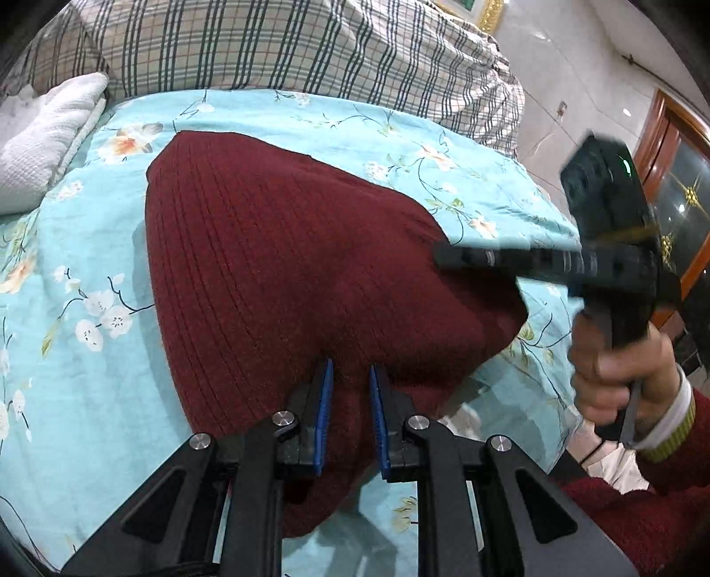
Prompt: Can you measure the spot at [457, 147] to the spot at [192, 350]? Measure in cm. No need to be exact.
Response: That's roughly 76cm.

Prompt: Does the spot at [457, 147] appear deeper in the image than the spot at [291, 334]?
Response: yes

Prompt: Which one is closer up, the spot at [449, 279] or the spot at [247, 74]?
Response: The spot at [449, 279] is nearer.

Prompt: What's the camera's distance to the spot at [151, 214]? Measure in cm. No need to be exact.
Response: The depth is 11cm.

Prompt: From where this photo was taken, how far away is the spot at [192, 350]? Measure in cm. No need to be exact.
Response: Approximately 9cm.

